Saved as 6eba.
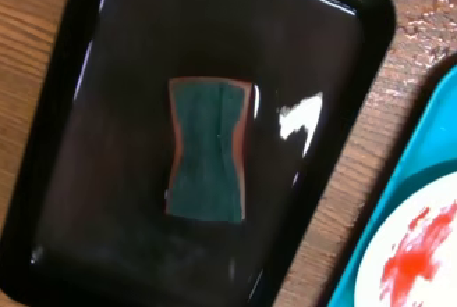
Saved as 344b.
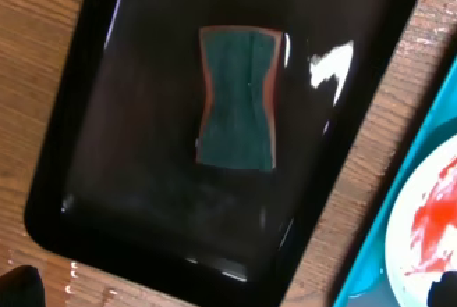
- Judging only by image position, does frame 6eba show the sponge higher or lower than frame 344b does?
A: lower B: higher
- A: lower
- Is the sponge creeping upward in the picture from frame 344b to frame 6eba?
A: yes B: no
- B: no
